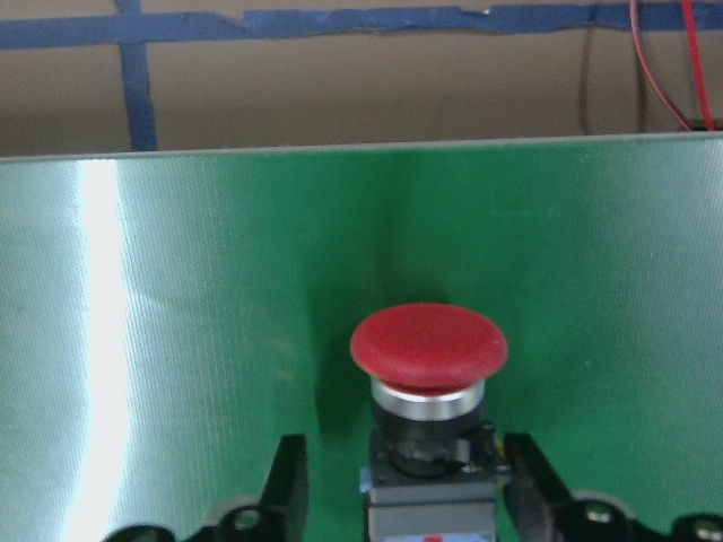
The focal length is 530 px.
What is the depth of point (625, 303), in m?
0.148
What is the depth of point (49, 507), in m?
0.162
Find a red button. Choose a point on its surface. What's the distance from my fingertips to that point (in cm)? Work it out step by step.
Where the fingertips would meet: at (402, 460), depth ≈ 16.0 cm
Red button: at (425, 349), depth ≈ 12.5 cm
Ahead = object depth − fingertip depth = 12.5 − 16.0 = -3.5 cm
Right of the fingertips ≈ 0.3 cm
Down from the fingertips ≈ -3.9 cm
Straight-line distance = √(ahead² + right² + down²) = √((-3.5)² + 0.3² + (-3.9)²) = 5.2 cm
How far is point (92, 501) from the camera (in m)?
0.161
